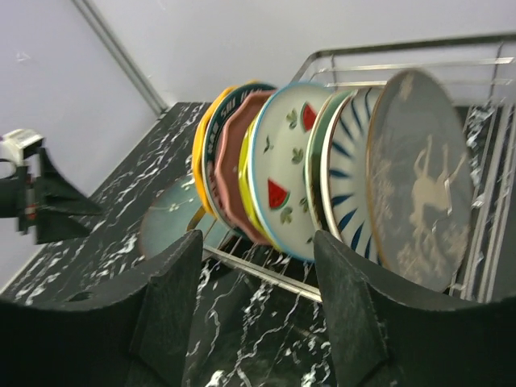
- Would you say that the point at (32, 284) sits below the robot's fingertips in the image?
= Yes.
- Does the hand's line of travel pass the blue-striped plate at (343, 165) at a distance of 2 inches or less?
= No.
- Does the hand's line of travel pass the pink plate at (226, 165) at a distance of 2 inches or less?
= No.
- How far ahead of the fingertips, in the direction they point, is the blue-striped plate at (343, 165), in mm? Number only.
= 128
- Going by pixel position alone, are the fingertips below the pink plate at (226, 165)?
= Yes.
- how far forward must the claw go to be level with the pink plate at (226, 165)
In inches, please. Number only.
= 6.8
